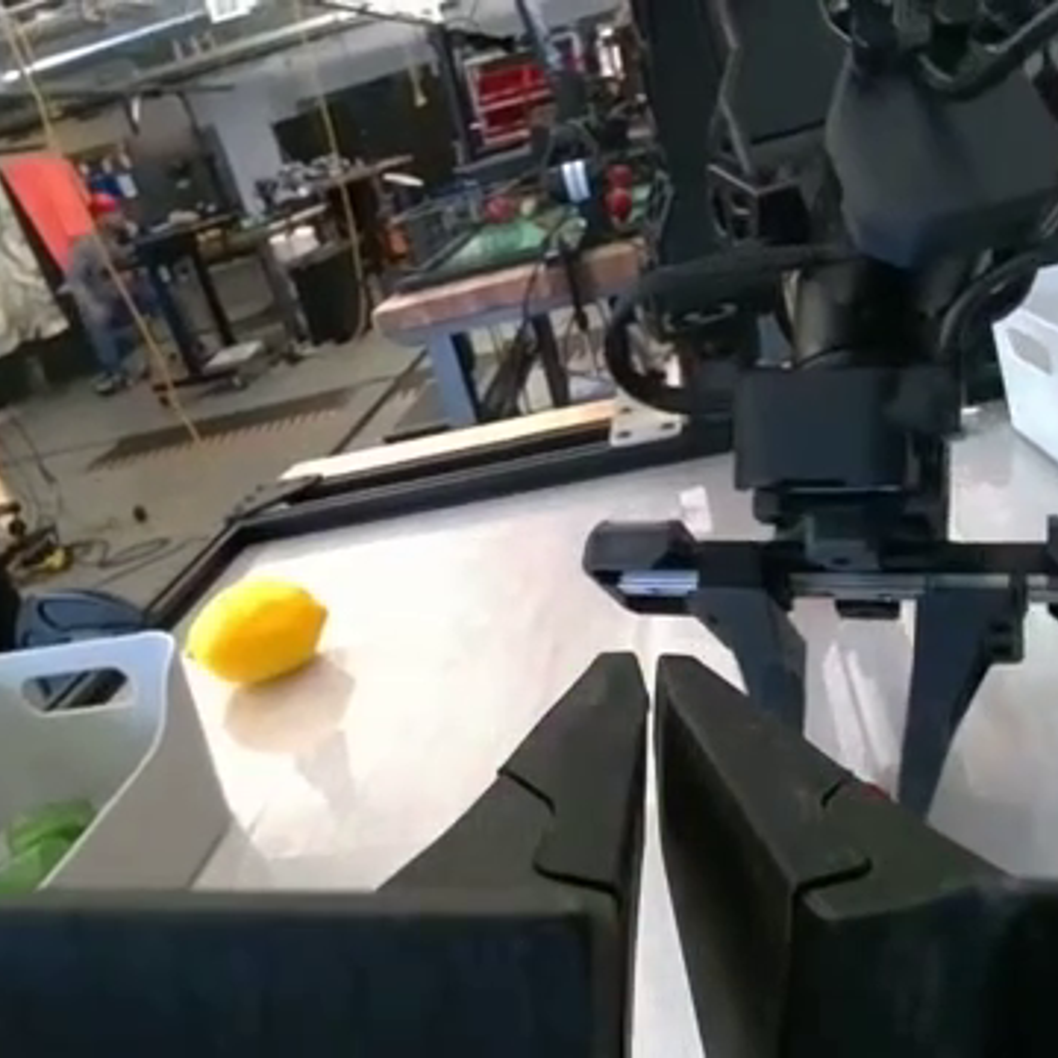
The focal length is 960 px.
Prompt: Width across the yellow lemon @ [257, 627], please. Answer in millimetres.
Response: 59 mm

Prompt: The yellow lemon @ [257, 627] is how far from the camera, in millimetres?
Response: 484 mm

